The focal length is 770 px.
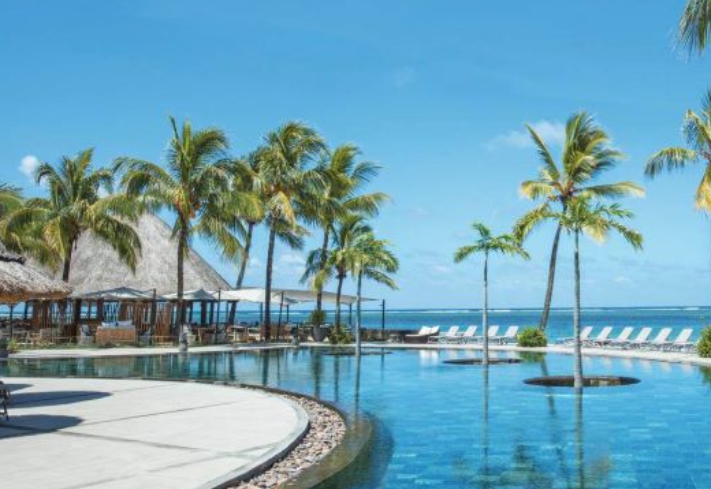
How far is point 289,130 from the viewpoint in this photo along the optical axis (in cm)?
3251

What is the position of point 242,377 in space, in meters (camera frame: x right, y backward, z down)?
(-2.45, -18.41, 2.98)

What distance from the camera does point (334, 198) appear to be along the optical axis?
3318cm

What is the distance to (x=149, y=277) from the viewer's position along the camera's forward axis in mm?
37977

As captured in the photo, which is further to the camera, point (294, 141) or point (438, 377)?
point (294, 141)

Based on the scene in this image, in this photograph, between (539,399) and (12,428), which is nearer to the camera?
(12,428)

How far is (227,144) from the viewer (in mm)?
30379

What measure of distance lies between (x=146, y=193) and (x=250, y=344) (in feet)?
22.7

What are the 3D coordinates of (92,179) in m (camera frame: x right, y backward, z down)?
(-10.17, -32.58, -2.65)

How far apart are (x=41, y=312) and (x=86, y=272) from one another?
2.98 m

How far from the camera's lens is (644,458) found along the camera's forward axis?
7.95m

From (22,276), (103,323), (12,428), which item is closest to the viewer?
(12,428)

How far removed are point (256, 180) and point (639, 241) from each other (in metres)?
18.8

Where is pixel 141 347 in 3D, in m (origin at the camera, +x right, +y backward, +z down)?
(-7.62, -30.31, 3.70)

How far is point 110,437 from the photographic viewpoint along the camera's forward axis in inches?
374

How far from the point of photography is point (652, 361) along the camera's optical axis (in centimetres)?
2081

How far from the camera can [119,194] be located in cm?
3067

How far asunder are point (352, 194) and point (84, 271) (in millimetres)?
13750

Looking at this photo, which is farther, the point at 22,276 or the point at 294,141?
the point at 294,141

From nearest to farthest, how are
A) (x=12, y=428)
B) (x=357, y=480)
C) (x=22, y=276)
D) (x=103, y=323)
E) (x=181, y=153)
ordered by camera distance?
(x=357, y=480), (x=12, y=428), (x=22, y=276), (x=181, y=153), (x=103, y=323)

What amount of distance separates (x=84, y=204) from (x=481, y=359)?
56.8 feet

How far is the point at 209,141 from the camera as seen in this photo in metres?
29.9

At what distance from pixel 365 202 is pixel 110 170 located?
10.2m
